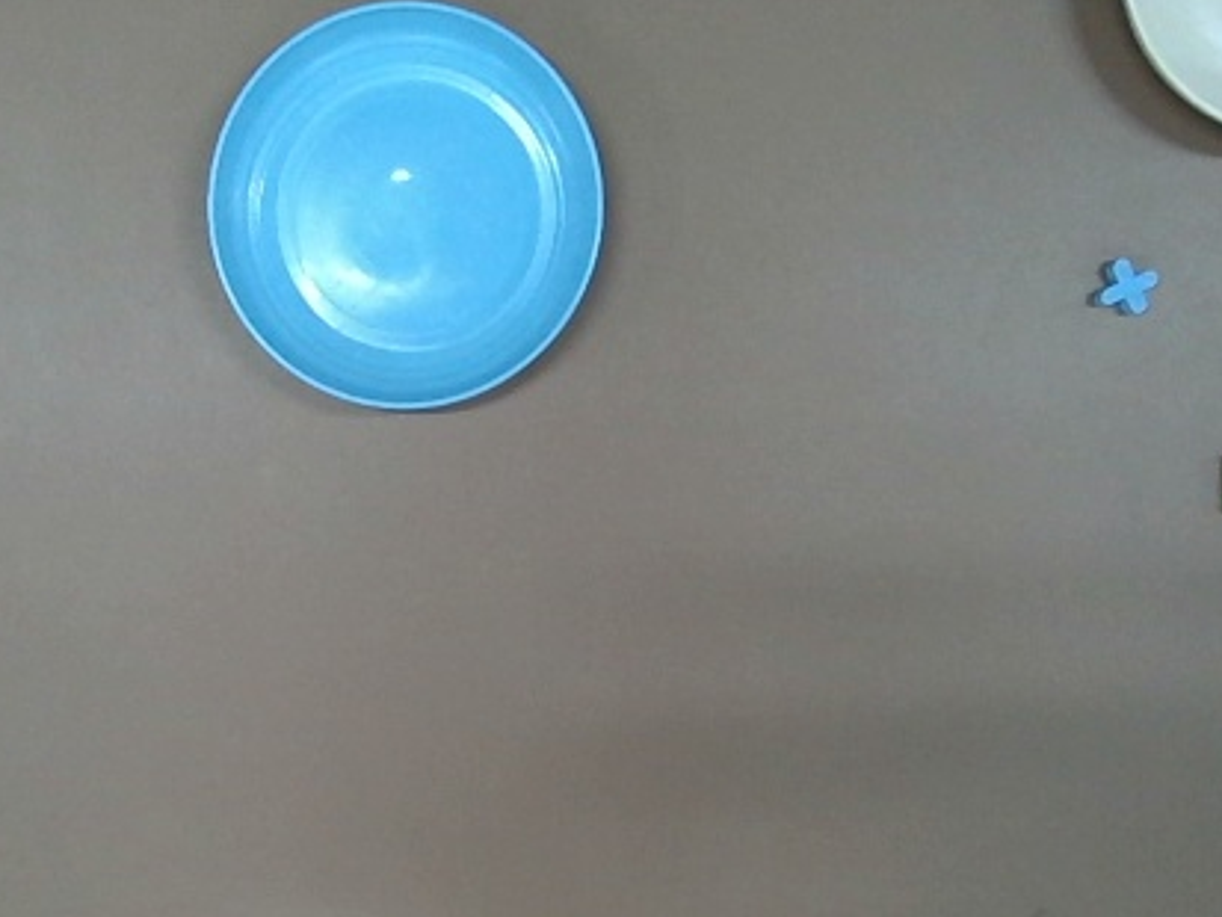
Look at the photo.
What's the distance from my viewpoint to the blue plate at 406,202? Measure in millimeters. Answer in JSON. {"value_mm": 591}
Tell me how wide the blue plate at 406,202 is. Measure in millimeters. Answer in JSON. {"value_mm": 200}
